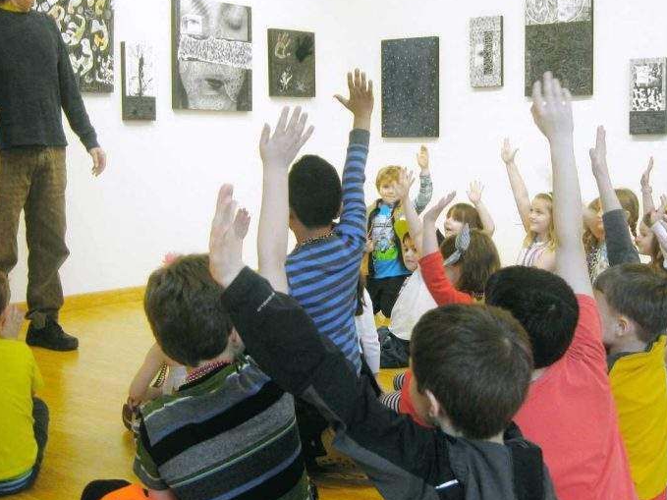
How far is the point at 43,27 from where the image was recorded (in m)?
5.60

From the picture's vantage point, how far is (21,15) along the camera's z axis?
5.53m

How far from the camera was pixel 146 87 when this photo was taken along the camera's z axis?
7.21m

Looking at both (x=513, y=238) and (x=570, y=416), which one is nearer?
(x=570, y=416)

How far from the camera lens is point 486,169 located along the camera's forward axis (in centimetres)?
812

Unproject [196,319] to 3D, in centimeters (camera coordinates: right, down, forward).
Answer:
(-32, 16, 234)

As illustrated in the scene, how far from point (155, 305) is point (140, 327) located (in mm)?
3920

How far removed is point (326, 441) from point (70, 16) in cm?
419

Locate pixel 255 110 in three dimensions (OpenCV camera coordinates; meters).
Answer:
(-0.64, -1.15, 8.16)

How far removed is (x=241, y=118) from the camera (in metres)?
8.02

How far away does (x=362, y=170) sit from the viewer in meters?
3.09

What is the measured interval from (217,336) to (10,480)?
1.34m

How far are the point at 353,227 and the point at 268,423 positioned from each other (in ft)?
3.18

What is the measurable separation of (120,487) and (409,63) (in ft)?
20.2

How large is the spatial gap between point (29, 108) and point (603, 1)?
4290 millimetres

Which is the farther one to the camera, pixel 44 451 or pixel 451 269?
pixel 451 269

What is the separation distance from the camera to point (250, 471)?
7.69 feet

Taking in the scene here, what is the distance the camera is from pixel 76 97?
5.84 m

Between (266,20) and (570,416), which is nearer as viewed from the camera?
(570,416)

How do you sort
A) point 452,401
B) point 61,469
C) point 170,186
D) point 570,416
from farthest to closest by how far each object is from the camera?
point 170,186 > point 61,469 > point 570,416 > point 452,401

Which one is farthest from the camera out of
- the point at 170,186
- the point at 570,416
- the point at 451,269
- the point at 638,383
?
the point at 170,186

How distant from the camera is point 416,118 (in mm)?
8514

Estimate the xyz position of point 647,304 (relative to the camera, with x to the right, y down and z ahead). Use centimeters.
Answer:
(92, 16, 284)
